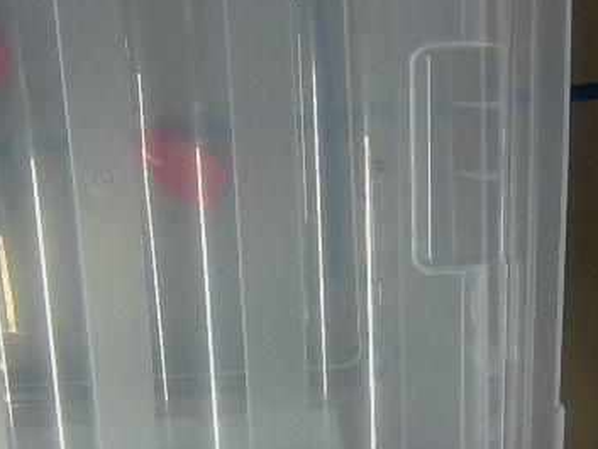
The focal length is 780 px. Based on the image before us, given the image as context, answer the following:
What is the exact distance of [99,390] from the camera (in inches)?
12.49

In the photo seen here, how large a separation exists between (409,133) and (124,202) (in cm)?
11.3

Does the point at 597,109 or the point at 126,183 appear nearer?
the point at 126,183

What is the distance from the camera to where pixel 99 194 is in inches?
11.90

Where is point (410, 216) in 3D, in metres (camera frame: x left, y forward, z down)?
(-0.044, 0.308, -0.003)

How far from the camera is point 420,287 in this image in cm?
31.3

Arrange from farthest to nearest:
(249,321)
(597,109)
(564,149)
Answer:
(597,109) → (249,321) → (564,149)

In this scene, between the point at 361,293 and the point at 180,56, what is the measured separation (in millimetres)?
116

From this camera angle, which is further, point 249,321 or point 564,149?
point 249,321

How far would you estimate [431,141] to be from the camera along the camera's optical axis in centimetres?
30.2

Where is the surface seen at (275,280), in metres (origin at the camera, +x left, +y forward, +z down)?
(0.009, 0.311, 0.022)

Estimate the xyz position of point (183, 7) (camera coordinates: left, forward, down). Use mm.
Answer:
(43, 290, -81)

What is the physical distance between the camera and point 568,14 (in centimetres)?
27.0

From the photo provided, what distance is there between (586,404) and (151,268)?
0.33 metres

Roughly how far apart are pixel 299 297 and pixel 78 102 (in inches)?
4.49

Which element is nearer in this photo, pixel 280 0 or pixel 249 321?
pixel 280 0

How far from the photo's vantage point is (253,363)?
0.32 m

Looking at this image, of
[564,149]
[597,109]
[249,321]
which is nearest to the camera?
[564,149]

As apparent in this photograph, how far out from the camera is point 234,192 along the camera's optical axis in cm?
30.3

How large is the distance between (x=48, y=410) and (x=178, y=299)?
73 mm

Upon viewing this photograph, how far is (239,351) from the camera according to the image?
0.32 metres

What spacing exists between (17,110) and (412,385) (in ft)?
0.62

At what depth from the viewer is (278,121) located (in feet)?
0.98
